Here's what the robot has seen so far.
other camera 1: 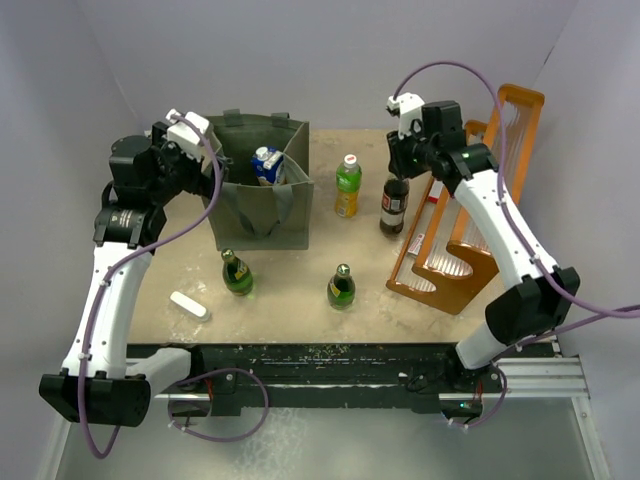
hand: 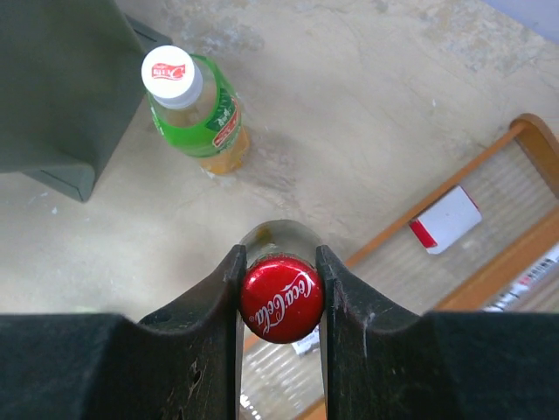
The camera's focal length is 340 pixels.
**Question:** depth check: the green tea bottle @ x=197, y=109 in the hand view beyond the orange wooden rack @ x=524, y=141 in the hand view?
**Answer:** Nope.

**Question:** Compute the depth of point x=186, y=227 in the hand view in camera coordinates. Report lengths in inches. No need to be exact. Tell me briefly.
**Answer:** Approximately 16 inches.

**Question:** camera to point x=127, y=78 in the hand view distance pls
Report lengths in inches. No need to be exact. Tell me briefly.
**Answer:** Estimated at 15 inches.

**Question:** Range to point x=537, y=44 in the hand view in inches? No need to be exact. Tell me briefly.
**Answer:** Looks like 17 inches.

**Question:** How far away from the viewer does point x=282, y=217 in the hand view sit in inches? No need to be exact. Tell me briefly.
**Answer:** It's about 16 inches away.

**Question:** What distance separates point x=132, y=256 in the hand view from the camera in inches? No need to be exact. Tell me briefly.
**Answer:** 16 inches, roughly.

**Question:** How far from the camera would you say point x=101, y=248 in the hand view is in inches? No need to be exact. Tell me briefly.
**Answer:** Its depth is about 16 inches.

